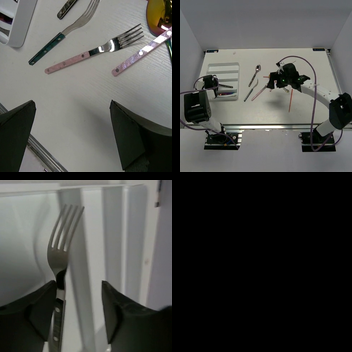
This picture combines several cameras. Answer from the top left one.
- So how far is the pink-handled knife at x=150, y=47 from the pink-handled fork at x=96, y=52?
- Roughly 91 millimeters
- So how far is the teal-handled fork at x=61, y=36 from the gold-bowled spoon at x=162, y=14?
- Roughly 184 millimeters
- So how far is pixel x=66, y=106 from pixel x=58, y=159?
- Roughly 138 millimeters
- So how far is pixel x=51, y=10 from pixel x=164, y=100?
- Roughly 291 millimeters
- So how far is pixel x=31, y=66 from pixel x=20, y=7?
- Roughly 131 millimeters
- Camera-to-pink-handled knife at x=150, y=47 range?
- Roughly 226 millimeters
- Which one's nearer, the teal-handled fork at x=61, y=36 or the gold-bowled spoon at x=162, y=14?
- The gold-bowled spoon
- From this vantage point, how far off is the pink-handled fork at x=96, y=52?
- Roughly 267 millimeters
